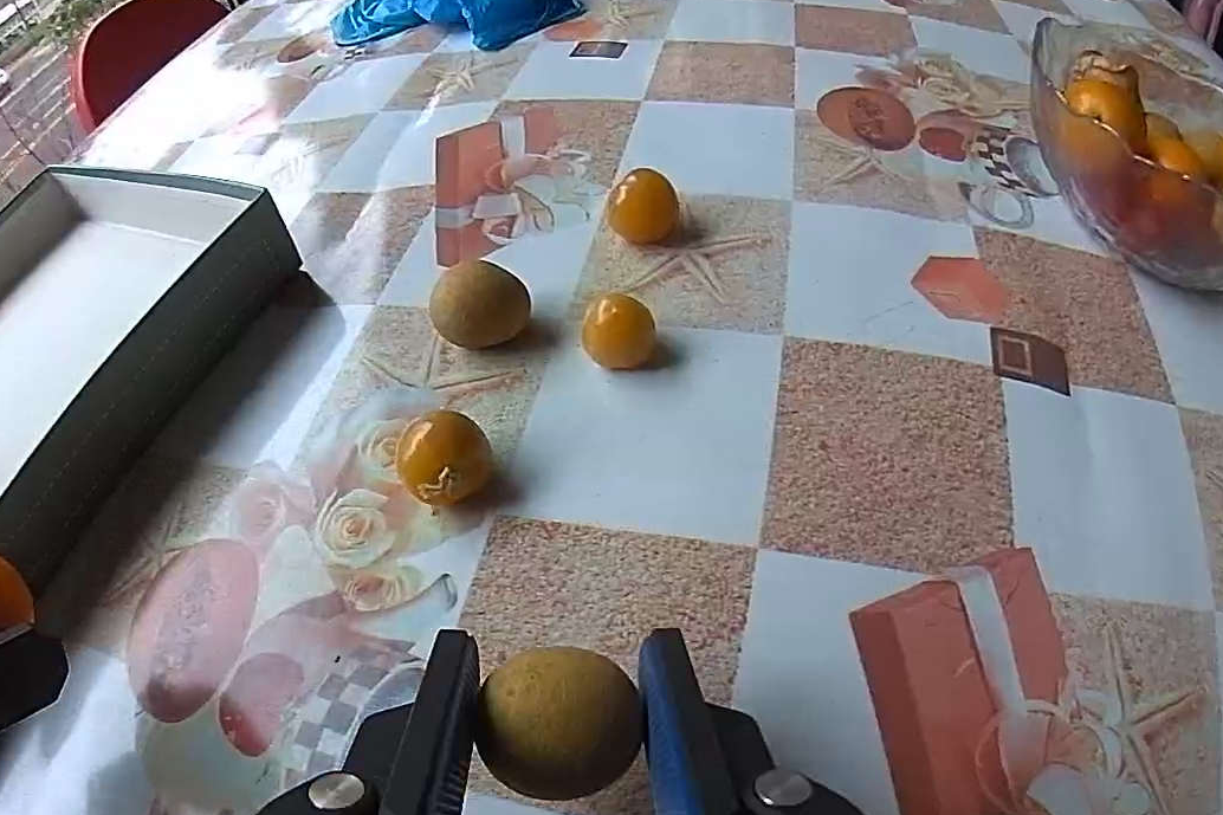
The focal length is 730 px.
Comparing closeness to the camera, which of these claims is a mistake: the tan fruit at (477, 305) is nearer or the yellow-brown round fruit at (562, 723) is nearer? the tan fruit is nearer
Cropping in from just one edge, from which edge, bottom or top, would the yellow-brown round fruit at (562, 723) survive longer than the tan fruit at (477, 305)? top
